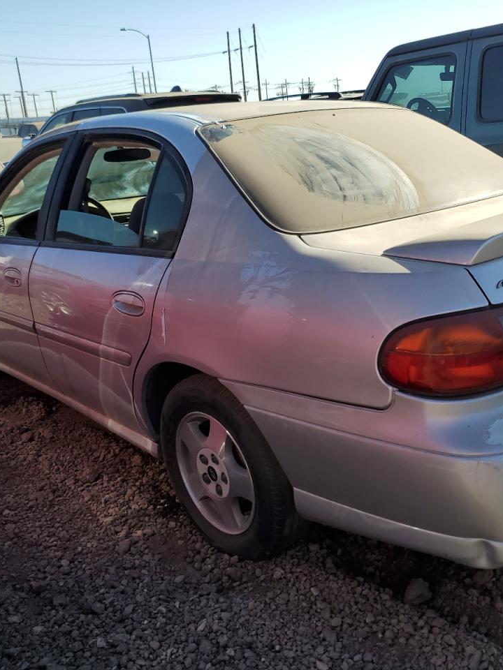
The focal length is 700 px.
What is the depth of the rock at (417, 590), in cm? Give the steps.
Opposite edges: (403, 593), (431, 593)
Physical size ≈ 9.2 cm
Apparent size = 431 - 403 = 28 px
Depth = focal length × physical size / apparent size = 700 × 9.2 / 28 = 230.0 cm
